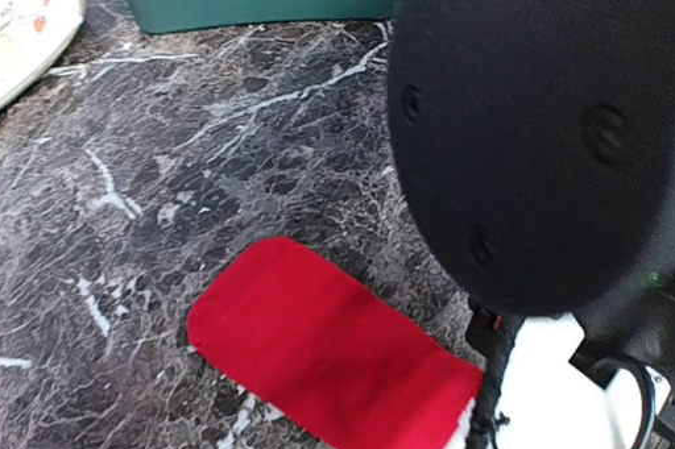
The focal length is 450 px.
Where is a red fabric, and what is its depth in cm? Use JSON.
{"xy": [285, 324], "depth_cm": 22.6}
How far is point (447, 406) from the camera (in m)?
0.209
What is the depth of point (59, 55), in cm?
29.9
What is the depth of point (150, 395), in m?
0.219
